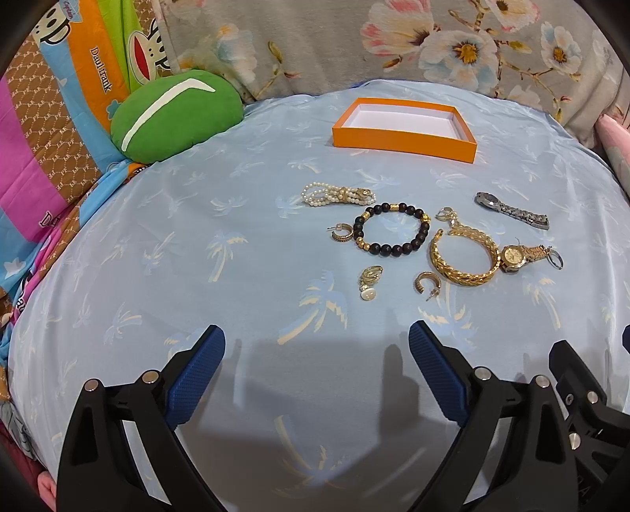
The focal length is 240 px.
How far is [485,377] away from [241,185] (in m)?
0.299

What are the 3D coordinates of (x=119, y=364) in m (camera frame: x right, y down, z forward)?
(-0.153, 0.085, 0.129)

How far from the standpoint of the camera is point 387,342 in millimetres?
129

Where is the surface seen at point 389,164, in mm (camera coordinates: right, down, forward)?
(92, -112, 274)

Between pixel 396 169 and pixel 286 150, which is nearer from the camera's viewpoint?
pixel 396 169

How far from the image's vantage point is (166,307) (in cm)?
16.4

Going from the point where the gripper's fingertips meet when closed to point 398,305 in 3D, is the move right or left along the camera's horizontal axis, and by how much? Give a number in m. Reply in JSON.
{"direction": "right", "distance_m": 0.053}

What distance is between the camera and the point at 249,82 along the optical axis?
1.708 ft

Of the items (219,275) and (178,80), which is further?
(178,80)

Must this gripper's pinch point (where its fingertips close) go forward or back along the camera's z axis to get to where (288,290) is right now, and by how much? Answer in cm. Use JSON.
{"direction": "forward", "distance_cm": 3.3}

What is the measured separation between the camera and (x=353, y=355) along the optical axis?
4.97 inches

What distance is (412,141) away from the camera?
28.2 centimetres

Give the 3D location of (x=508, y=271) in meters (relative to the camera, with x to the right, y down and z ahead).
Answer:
(0.151, 0.012, 0.144)

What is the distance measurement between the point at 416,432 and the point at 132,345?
7.96 inches

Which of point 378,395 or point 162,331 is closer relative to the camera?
point 378,395

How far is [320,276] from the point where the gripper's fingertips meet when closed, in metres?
0.043

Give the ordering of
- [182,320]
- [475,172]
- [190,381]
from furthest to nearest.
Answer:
[475,172] → [182,320] → [190,381]

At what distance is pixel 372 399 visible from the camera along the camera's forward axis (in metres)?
0.107

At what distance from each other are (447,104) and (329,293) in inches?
20.02

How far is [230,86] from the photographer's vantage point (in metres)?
0.522

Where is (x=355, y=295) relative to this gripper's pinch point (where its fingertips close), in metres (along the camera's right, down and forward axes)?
(0.027, -0.009, 0.023)

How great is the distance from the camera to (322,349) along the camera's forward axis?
13.1 cm

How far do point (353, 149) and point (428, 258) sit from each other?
0.217 m

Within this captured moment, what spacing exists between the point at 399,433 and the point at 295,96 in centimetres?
67.4

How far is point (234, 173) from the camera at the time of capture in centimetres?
31.4

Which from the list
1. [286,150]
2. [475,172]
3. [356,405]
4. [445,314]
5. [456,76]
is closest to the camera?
[356,405]

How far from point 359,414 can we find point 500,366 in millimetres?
88
